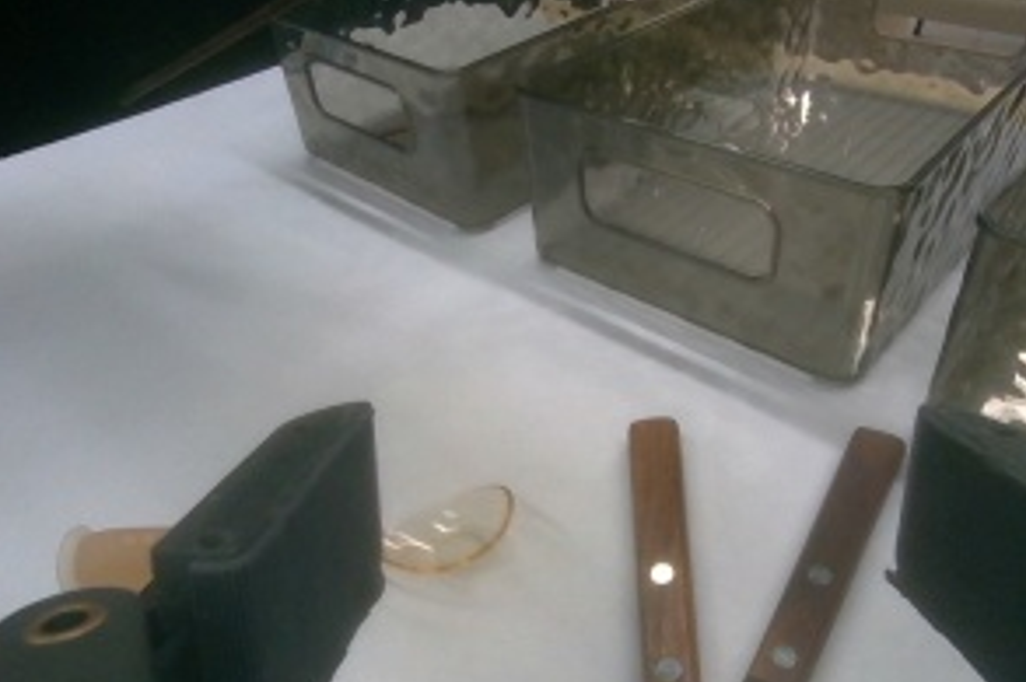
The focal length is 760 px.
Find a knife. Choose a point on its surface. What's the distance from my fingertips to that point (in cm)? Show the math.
Where the fingertips would meet: at (629, 440), depth ≈ 11.2 cm
Knife: at (810, 603), depth ≈ 19.5 cm
Forward = object depth - fingertip depth = 19.5 - 11.2 = 8.3 cm
Right of the fingertips ≈ 5.3 cm
Down from the fingertips ≈ 4.7 cm
Distance = sqrt(forward^2 + right^2 + down^2) = sqrt(8.3^2 + 5.3^2 + 4.7^2) = 10.9 cm
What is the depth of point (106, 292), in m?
0.34
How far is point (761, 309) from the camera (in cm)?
26.8
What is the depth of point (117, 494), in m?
0.25
